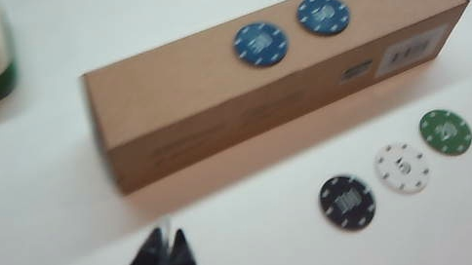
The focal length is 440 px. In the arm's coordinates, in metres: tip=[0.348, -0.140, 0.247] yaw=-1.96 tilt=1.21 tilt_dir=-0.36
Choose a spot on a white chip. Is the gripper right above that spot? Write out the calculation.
White chip: pixel (403, 168)
Where the gripper would land: below the image
Offset right in the image ≈ 0.139 m
Offset up in the image ≈ 0.130 m
Image right, in the arm's axes = (cos(yaw), sin(yaw)) = (cos(-1.96), sin(-1.96)) = (-0.379, -0.925)
Image up, in the arm's axes = (-sin(yaw), cos(yaw)) = (0.925, -0.379)
Move = offset right * image right + offset up * image up = 0.139 * (-0.379, -0.925) + 0.130 * (0.925, -0.379) = (0.068, -0.178) m
Goal = tip + move = (0.348, -0.140) + (0.068, -0.178) = (0.416, -0.318) m
Distance to move = sqrt(0.068^2 + (-0.178)^2) = 0.191 m
Lined up (within 0.02 m)? 0.191 >= 0.02, so no
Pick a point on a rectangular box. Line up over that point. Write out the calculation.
Rectangular box: pixel (279, 74)
Where the gripper would land: below the image
Offset right in the image ≈ 0.046 m
Offset up in the image ≈ 0.164 m
Image right, in the arm's axes = (cos(yaw), sin(yaw)) = (cos(-1.96), sin(-1.96)) = (-0.379, -0.925)
Image up, in the arm's axes = (-sin(yaw), cos(yaw)) = (0.925, -0.379)
Move = offset right * image right + offset up * image up = 0.046 * (-0.379, -0.925) + 0.164 * (0.925, -0.379) = (0.134, -0.105) m
Goal = tip + move = (0.348, -0.140) + (0.134, -0.105) = (0.482, -0.245) m
Distance to move = sqrt(0.134^2 + (-0.105)^2) = 0.170 m
Lined up already (within 0.02 m)? 0.170 >= 0.02, so no
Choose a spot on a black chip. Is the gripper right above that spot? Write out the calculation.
Black chip: pixel (347, 202)
Where the gripper would land: below the image
Offset right in the image ≈ 0.093 m
Offset up in the image ≈ 0.104 m
Image right, in the arm's axes = (cos(yaw), sin(yaw)) = (cos(-1.96), sin(-1.96)) = (-0.379, -0.925)
Image up, in the arm's axes = (-sin(yaw), cos(yaw)) = (0.925, -0.379)
Move = offset right * image right + offset up * image up = 0.093 * (-0.379, -0.925) + 0.104 * (0.925, -0.379) = (0.061, -0.125) m
Goal = tip + move = (0.348, -0.140) + (0.061, -0.125) = (0.409, -0.265) m
Distance to move = sqrt(0.061^2 + (-0.125)^2) = 0.139 m
Lined up (within 0.02 m)? 0.139 >= 0.02, so no
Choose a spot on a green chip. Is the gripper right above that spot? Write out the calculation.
Green chip: pixel (445, 132)
Where the gripper would land: below the image
Offset right in the image ≈ 0.179 m
Offset up in the image ≈ 0.160 m
Image right, in the arm's axes = (cos(yaw), sin(yaw)) = (cos(-1.96), sin(-1.96)) = (-0.379, -0.925)
Image up, in the arm's axes = (-sin(yaw), cos(yaw)) = (0.925, -0.379)
Move = offset right * image right + offset up * image up = 0.179 * (-0.379, -0.925) + 0.160 * (0.925, -0.379) = (0.080, -0.226) m
Goal = tip + move = (0.348, -0.140) + (0.080, -0.226) = (0.428, -0.366) m
Distance to move = sqrt(0.080^2 + (-0.226)^2) = 0.240 m
Lined up (within 0.02 m)? 0.240 >= 0.02, so no
